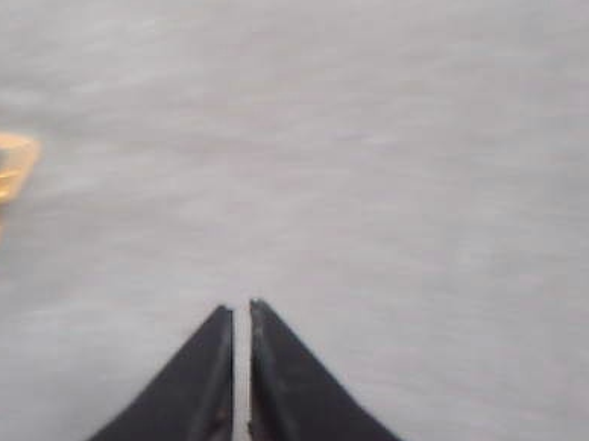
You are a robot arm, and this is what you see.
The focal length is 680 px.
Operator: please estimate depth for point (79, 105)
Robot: Looks like 45.9 cm.
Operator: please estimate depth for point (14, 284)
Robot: Looks like 36.1 cm.
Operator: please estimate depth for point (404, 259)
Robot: Looks like 41.1 cm.
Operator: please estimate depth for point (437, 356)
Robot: Looks like 37.2 cm.
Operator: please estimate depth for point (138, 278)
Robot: Looks like 37.6 cm.
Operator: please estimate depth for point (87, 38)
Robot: Looks like 50.9 cm.
